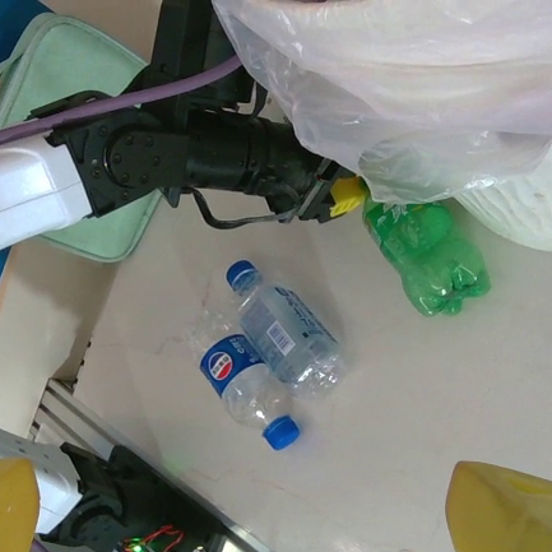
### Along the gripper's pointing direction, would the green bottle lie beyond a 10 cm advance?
yes

